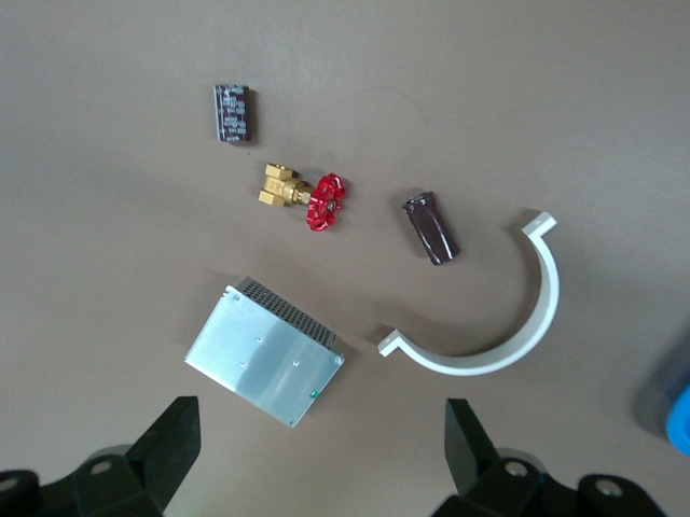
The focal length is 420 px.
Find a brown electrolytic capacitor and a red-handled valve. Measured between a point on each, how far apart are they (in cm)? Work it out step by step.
Brown electrolytic capacitor: pixel (442, 248), depth ≈ 37.0 cm
Red-handled valve: pixel (325, 201), depth ≈ 35.0 cm
Offset in the image plane ≈ 11.0 cm
Depth offset = 37.0 − 35.0 = 2.0 cm
Total distance = √(offset in the image plane² + depth offset²) = √(11.0² + 2.0²) = 11.2 cm
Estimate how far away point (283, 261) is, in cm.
41.5
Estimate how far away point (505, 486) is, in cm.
9.8
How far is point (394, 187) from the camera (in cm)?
38.5
